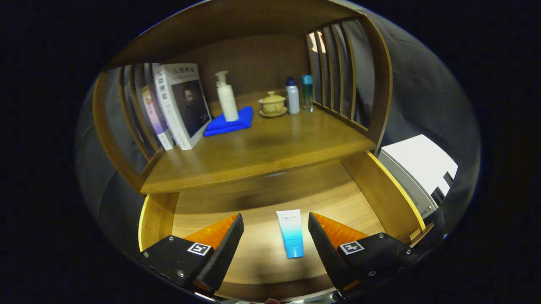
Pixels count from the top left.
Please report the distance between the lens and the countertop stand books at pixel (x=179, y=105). About 0.248 m.
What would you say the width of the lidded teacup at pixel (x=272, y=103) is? About 0.067 m.
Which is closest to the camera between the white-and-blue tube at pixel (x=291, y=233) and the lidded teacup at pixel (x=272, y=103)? The white-and-blue tube.
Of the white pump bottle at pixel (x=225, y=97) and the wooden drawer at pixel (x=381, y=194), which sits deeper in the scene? The white pump bottle.
